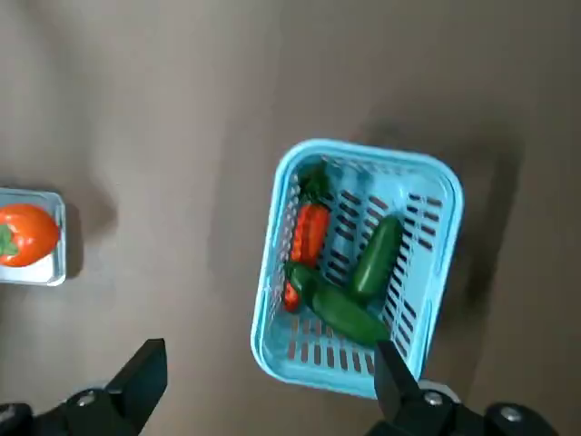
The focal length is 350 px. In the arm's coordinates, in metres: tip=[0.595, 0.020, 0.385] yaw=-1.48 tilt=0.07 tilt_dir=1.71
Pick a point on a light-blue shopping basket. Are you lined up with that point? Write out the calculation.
Light-blue shopping basket: pixel (272, 262)
Going straight down, the gripper lands at: (303, 229)
Offset right in the picture ≈ -0.030 m
Offset up in the picture ≈ -0.023 m
Picture right, in the arm's axes = (cos(yaw), sin(yaw)) = (cos(-1.48), sin(-1.48)) = (0.091, -0.996)
Picture up, in the arm's axes = (-sin(yaw), cos(yaw)) = (0.996, 0.091)
Move = offset right * picture right + offset up * picture up = -0.030 * (0.091, -0.996) + (-0.023) * (0.996, 0.091) = (-0.026, 0.028) m
Goal = tip + move = (0.595, 0.020) + (-0.026, 0.028) = (0.569, 0.048) m
Length of the move = sqrt((-0.026)^2 + 0.028^2) = 0.038 m
Lined up (within 0.02 m)? 0.038 >= 0.02, so no
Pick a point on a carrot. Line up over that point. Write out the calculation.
Carrot: pixel (308, 238)
Going straight down, the gripper lands at: (303, 229)
Offset right in the picture ≈ 0.007 m
Offset up in the picture ≈ -0.013 m
Picture right, in the arm's axes = (cos(yaw), sin(yaw)) = (cos(-1.48), sin(-1.48)) = (0.091, -0.996)
Picture up, in the arm's axes = (-sin(yaw), cos(yaw)) = (0.996, 0.091)
Move = offset right * picture right + offset up * picture up = 0.007 * (0.091, -0.996) + (-0.013) * (0.996, 0.091) = (-0.012, -0.008) m
Goal = tip + move = (0.595, 0.020) + (-0.012, -0.008) = (0.583, 0.012) m
Length of the move = sqrt((-0.012)^2 + (-0.008)^2) = 0.014 m
Lined up before the move (within 0.02 m)? 0.014 < 0.02, so yes
